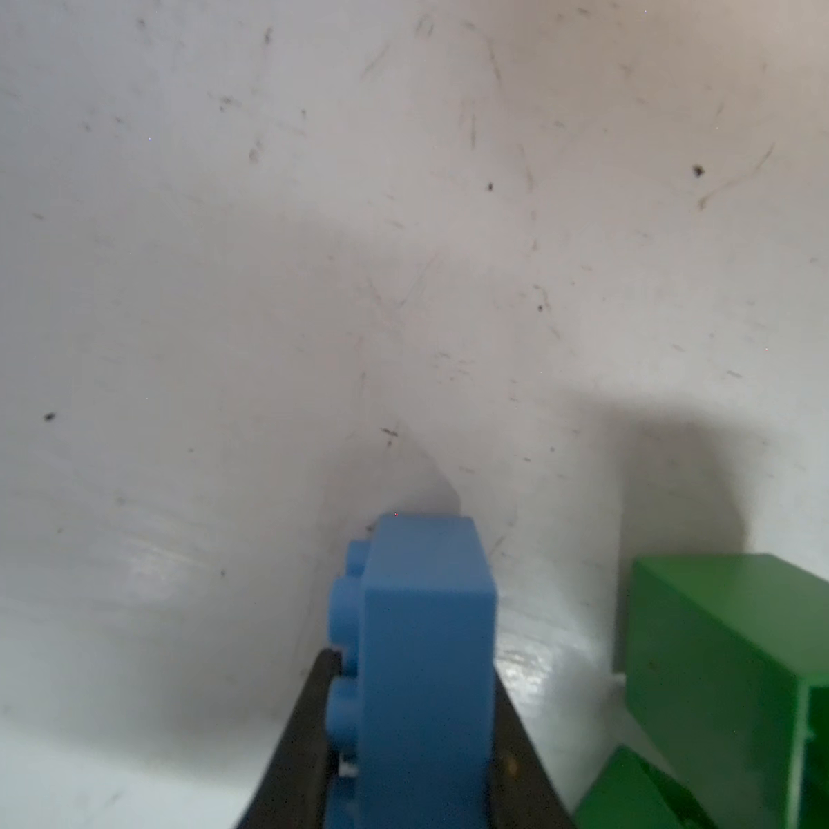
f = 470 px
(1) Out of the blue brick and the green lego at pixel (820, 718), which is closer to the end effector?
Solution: The blue brick.
